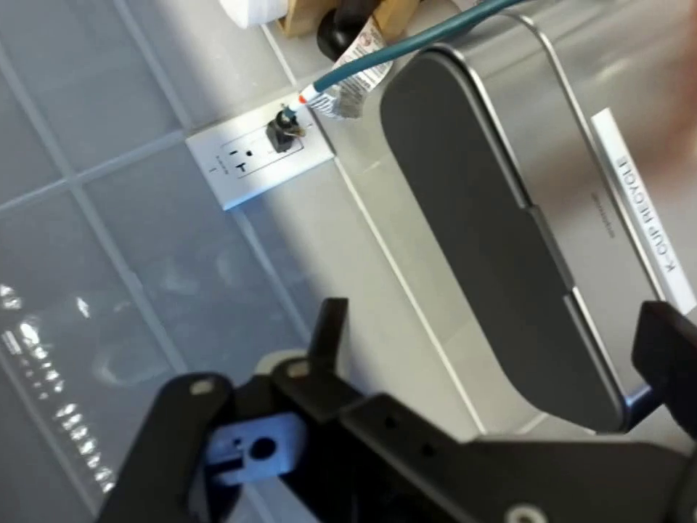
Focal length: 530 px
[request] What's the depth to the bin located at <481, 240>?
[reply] ~12.3 in.
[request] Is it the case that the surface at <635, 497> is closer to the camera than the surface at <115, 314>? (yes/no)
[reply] Yes.
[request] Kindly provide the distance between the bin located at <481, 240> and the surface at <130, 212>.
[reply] ~12.1 in.
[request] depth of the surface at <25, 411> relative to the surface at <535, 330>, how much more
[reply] ~5.0 in.
